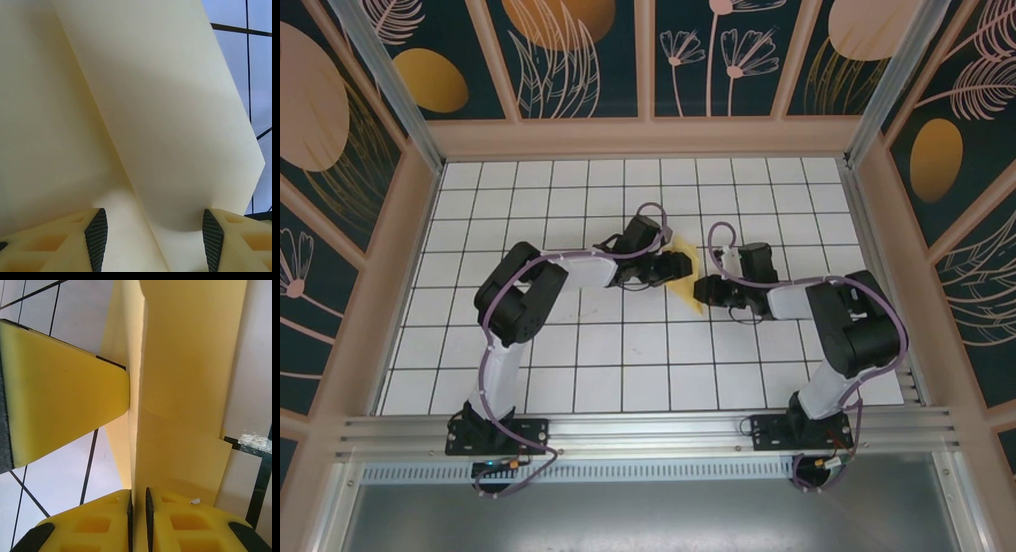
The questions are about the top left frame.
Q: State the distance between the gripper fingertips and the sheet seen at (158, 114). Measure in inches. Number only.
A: 1.7
